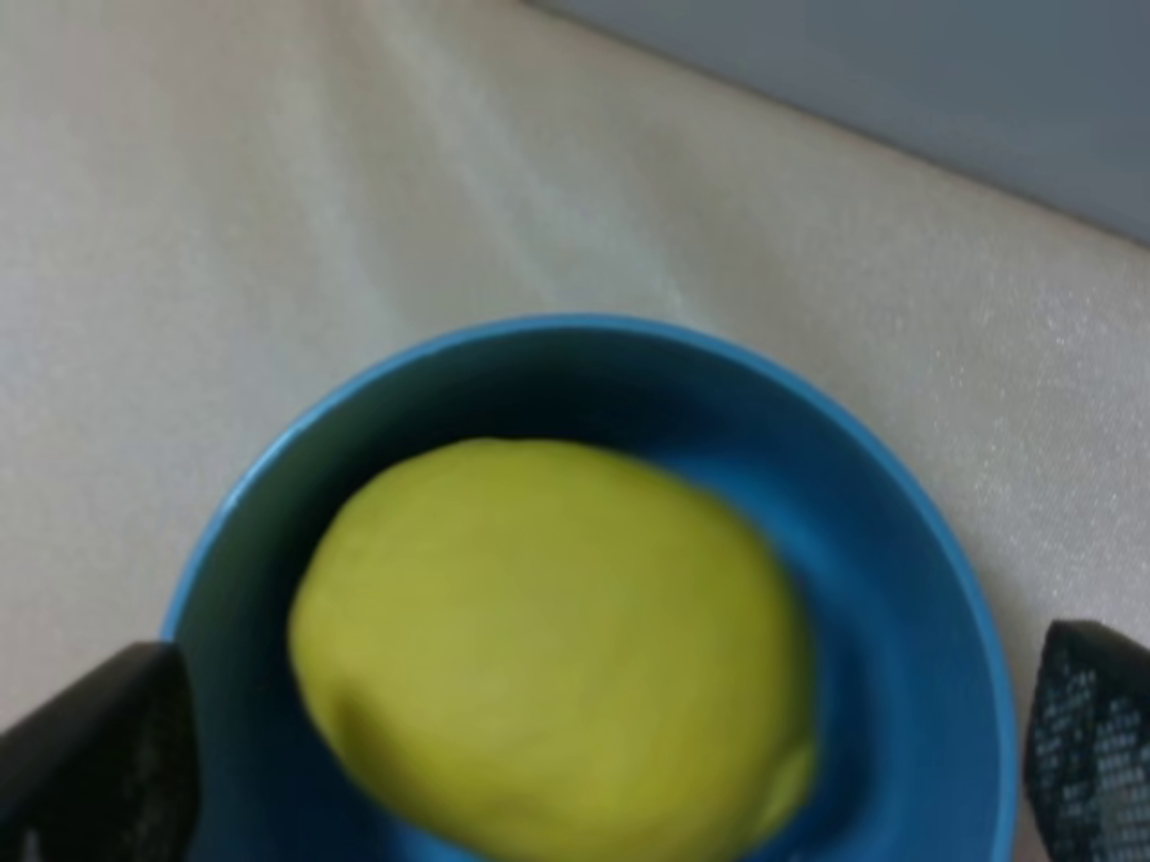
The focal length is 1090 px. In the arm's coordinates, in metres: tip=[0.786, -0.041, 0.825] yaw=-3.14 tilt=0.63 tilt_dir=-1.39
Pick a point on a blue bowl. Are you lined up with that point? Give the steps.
Blue bowl: at (917, 713)
Going straight down, the gripper lands at: (610, 701)
Gap right in the image ≈ 0.042 m
Gap up in the image ≈ -0.002 m
Image right, in the arm's axes = (cos(yaw), sin(yaw)) = (cos(-3.14), sin(-3.14)) = (-1.000, -0.002)
Image up, in the arm's axes = (-sin(yaw), cos(yaw)) = (0.002, -1.000)
Move = gap right · image right + gap up · image up = 0.042 · (-1.000, -0.002) + (-0.002) · (0.002, -1.000) = (-0.042, 0.002) m
Goal = tip + move = (0.786, -0.041) + (-0.042, 0.002) = (0.744, -0.039) m
Distance to move = √((-0.042)² + 0.002²) = 0.042 m
Lined up (within 0.02 m)? 0.042 ≥ 0.02, so no
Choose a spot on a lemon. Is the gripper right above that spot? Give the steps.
Lemon: at (552, 647)
Going straight down, the gripper lands at: (610, 701)
Gap right in the image ≈ -0.007 m
Gap up in the image ≈ 0.006 m
Image right, in the arm's axes = (cos(yaw), sin(yaw)) = (cos(-3.14), sin(-3.14)) = (-1.000, -0.002)
Image up, in the arm's axes = (-sin(yaw), cos(yaw)) = (0.002, -1.000)
Move = gap right · image right + gap up · image up = -0.007 · (-1.000, -0.002) + 0.006 · (0.002, -1.000) = (0.007, -0.006) m
Goal = tip + move = (0.786, -0.041) + (0.007, -0.006) = (0.793, -0.047) m
Distance to move = √(0.007² + (-0.006)²) = 0.009 m
Lined up (within 0.02 m)? 0.009 < 0.02, so yes
